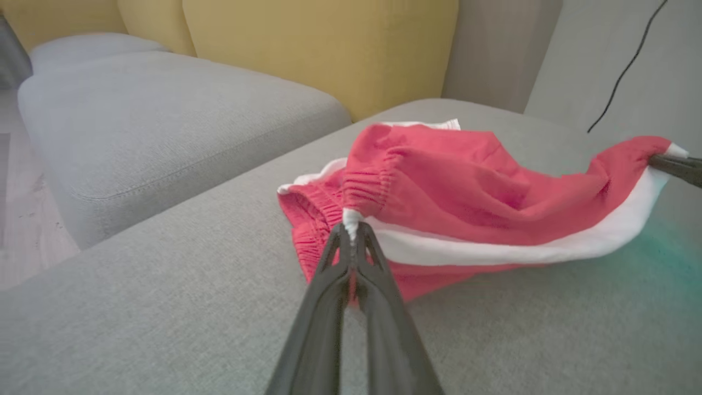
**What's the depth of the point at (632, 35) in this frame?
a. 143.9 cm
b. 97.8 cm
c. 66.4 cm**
c. 66.4 cm

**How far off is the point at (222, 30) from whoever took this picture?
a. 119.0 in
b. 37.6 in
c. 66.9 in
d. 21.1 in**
b. 37.6 in

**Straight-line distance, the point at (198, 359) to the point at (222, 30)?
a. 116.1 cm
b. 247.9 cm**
a. 116.1 cm

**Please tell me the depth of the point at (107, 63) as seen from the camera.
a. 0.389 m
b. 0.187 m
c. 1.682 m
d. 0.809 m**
d. 0.809 m

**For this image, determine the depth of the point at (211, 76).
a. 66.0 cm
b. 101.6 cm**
a. 66.0 cm

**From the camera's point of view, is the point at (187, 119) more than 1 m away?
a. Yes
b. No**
b. No

